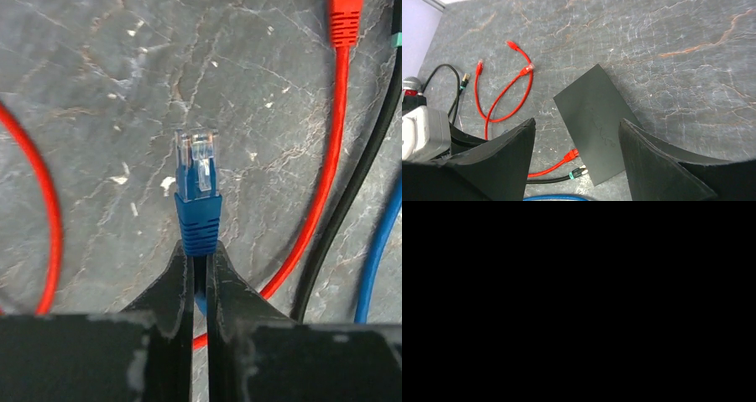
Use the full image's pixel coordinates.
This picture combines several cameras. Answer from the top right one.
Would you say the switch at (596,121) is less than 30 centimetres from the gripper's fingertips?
yep
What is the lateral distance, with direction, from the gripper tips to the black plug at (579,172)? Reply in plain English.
0.3 centimetres right to line up with the black plug at (579,172).
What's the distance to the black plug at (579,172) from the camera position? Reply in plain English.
Maybe 27.1 centimetres.
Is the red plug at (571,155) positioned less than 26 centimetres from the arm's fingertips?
yep
